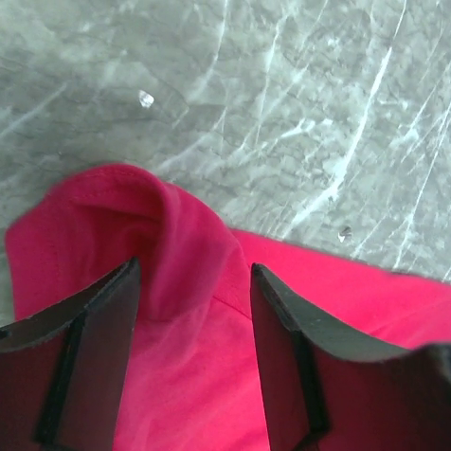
teleop check: sideways distance from claw to the fabric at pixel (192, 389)? (in meters)
left 0.004 m
camera to the fabric distance pls
(in meters)
approx. 0.224 m
